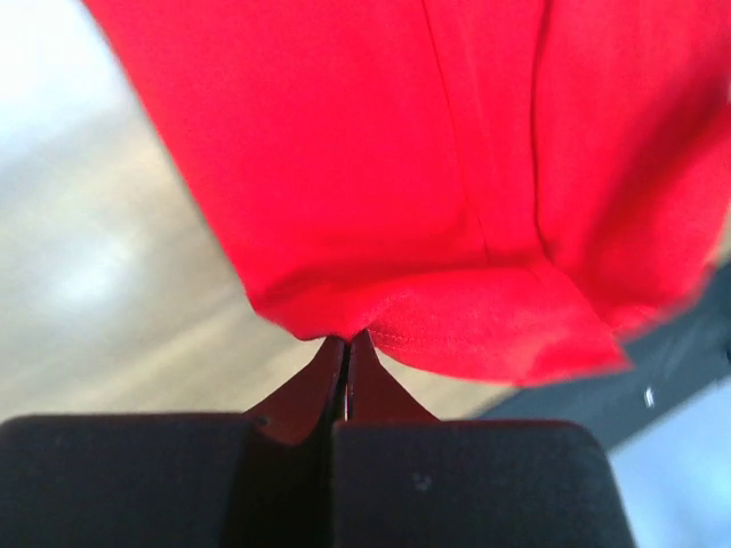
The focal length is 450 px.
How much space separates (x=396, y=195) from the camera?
0.596 ft

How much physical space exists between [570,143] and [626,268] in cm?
6.4

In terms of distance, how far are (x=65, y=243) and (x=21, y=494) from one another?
148 mm

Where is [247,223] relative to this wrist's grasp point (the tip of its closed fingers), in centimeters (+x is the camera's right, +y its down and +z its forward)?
(-3.9, -4.0, 1.9)

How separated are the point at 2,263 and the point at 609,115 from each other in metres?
0.245

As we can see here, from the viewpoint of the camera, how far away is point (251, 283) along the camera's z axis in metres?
0.177

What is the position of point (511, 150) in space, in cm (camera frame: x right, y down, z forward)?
(6.0, -5.5, 18.8)

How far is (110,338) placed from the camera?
0.172 meters

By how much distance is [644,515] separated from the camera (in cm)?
43.2

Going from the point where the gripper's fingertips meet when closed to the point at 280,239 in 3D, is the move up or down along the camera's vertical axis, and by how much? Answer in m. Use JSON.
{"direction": "up", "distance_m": 0.034}

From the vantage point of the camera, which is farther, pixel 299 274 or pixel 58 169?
pixel 299 274

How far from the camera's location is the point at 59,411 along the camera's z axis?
179mm

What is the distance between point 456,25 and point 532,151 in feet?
0.205

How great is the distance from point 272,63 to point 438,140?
68 millimetres

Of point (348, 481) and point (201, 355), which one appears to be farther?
point (201, 355)

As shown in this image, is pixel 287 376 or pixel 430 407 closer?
pixel 287 376

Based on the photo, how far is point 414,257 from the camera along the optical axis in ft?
0.633

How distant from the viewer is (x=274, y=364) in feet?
0.672

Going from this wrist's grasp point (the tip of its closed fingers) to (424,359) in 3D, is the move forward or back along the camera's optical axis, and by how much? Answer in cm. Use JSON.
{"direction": "forward", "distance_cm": 4.0}

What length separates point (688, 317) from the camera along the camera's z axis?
0.303 m

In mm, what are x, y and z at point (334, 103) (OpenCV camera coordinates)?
(-12, -63, 160)

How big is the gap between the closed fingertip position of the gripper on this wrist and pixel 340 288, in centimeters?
3.7

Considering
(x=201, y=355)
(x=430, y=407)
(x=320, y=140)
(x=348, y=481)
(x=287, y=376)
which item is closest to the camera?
(x=348, y=481)

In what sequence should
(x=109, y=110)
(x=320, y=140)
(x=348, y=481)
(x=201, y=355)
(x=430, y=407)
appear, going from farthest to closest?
(x=430, y=407) → (x=201, y=355) → (x=320, y=140) → (x=109, y=110) → (x=348, y=481)

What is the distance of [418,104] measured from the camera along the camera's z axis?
6.61 inches

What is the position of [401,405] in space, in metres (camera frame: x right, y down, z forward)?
(0.006, 0.023, 0.082)

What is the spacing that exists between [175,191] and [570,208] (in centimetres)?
17.0
